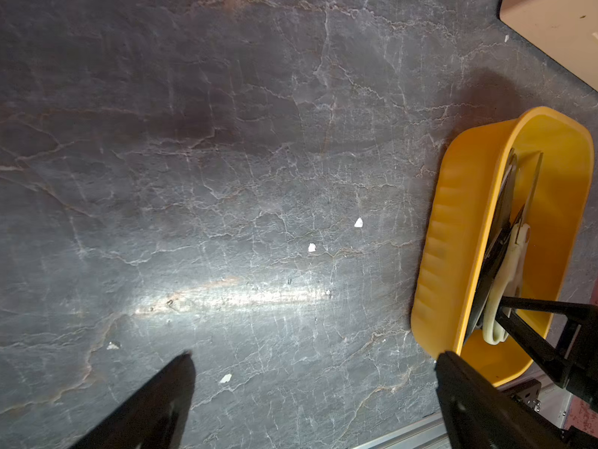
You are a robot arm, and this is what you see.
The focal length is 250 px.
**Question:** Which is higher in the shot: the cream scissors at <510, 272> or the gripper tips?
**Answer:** The cream scissors at <510, 272>

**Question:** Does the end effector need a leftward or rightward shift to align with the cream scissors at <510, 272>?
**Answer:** Right

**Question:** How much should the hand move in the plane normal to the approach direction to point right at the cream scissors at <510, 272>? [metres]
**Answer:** Right 0.202 m; down 0.072 m

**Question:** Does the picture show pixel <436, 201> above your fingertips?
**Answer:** Yes

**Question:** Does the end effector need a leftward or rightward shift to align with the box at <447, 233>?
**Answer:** Right

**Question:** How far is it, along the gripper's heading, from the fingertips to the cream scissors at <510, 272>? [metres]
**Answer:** 0.147 m

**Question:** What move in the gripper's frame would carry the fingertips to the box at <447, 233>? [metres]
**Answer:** Right 0.121 m; down 0.023 m; forward 0.138 m

